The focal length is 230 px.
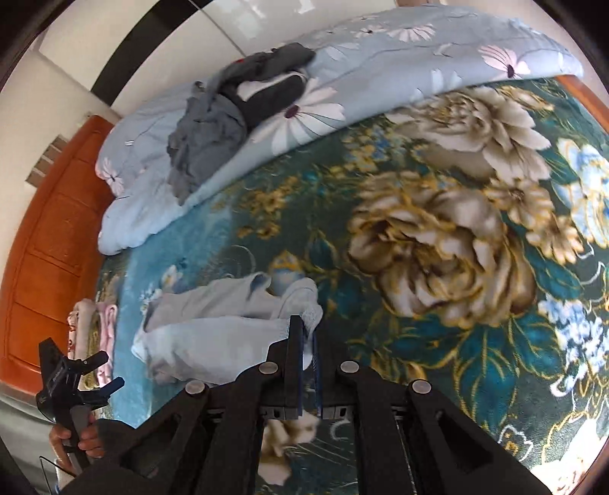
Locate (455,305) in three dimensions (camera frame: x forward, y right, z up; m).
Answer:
(0.188, 0.146, -0.041)

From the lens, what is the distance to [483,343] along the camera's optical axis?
159 mm

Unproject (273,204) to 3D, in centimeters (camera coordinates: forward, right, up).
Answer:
(37.0, -4.9, 9.4)

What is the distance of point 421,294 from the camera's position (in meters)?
0.21

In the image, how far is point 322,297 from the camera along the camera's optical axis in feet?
0.88

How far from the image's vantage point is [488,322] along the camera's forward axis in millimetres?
164

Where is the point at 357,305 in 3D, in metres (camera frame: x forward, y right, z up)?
(0.241, 0.057, -0.046)

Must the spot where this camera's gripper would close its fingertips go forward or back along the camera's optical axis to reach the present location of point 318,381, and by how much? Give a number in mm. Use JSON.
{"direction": "back", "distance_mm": 53}

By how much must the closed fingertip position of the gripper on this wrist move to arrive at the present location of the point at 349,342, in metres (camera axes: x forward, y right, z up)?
(0.101, 0.046, -0.047)

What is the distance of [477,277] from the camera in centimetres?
18.5

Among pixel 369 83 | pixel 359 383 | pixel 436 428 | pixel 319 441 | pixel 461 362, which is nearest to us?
pixel 436 428

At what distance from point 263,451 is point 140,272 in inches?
24.24

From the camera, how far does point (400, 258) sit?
0.23m

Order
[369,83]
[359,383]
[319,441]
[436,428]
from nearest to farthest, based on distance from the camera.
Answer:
1. [436,428]
2. [359,383]
3. [319,441]
4. [369,83]

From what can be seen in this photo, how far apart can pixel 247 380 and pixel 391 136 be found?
360 millimetres

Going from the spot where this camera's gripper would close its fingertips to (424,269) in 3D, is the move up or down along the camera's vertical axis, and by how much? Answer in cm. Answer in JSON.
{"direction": "up", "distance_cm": 2.9}

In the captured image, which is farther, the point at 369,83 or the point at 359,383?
the point at 369,83

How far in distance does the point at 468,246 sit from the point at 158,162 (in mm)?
844

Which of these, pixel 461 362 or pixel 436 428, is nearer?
pixel 436 428

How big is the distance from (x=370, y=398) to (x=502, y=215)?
0.25m

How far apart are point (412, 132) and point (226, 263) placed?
36.5 cm

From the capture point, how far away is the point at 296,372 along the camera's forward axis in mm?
80

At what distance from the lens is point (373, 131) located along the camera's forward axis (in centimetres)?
32.2

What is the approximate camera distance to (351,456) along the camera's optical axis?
17.3 cm

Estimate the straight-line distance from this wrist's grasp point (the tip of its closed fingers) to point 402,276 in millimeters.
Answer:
142

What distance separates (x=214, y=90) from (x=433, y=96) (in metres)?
0.43

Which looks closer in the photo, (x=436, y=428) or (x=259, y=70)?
(x=436, y=428)
